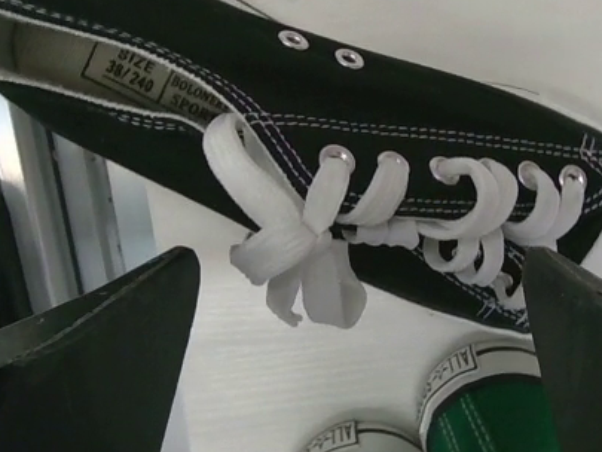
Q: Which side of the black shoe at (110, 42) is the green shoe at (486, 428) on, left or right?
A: right
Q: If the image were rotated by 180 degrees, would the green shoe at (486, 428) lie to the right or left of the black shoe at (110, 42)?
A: left
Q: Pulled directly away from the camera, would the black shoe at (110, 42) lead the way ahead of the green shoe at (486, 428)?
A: no
